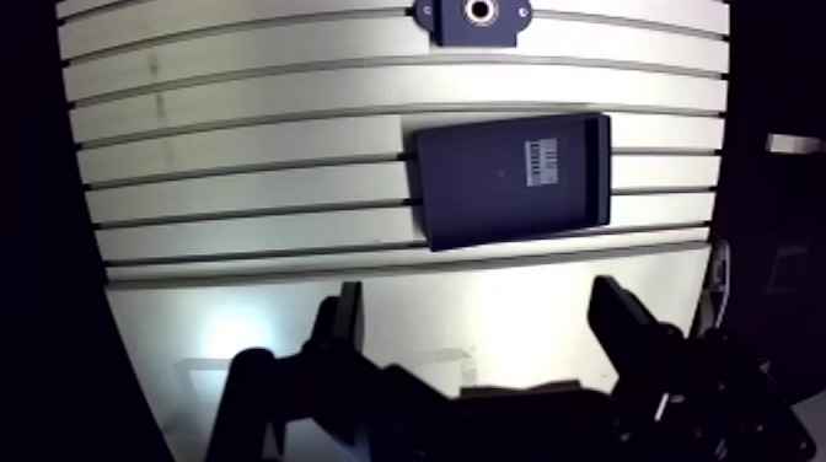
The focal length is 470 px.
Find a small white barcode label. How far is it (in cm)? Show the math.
Pixel: (542, 161)
Edge pixels: (540, 139), (543, 185)
Size in pixels = sqrt((543 - 540)**2 + (185 - 139)**2) = 46 px
Real size ~ 5.0 cm
Distance = focal length * real size / size in pixels = 470 * 5.0 / 46 = 51.1 cm
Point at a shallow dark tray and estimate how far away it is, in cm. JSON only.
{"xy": [467, 184], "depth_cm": 49.3}
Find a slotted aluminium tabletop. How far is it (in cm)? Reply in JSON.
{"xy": [246, 148], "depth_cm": 47.0}
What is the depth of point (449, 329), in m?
0.561
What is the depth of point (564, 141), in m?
0.481
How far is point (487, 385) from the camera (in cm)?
59.9
